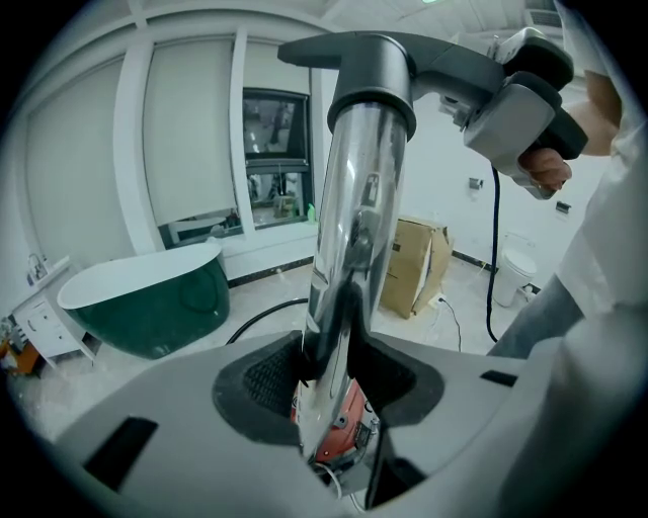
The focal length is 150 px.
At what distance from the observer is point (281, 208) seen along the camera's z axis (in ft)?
5.416

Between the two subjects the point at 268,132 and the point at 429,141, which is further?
the point at 429,141

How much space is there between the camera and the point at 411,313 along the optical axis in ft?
3.391

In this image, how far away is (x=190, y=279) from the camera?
68.0 cm

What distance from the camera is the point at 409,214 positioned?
2137 millimetres

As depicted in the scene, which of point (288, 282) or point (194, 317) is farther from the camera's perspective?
point (288, 282)

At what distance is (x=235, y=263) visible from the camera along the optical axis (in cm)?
129.5

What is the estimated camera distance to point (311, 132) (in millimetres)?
1401

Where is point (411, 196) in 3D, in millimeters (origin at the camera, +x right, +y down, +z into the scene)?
(1275, -892, 2033)

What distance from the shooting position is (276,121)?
4.017 feet

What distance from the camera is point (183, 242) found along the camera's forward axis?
4.381 ft

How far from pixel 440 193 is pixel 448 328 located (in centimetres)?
172.2

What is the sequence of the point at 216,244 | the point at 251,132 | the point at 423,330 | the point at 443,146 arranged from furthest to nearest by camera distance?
the point at 443,146
the point at 251,132
the point at 216,244
the point at 423,330

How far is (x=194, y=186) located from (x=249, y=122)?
2.607 ft

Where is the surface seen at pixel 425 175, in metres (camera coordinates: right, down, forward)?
(1.385, -1.128, 1.767)

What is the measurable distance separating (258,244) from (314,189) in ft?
2.919

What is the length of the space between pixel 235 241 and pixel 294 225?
2.162ft

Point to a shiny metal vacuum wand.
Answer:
(354, 232)

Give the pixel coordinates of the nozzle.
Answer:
[371, 72]
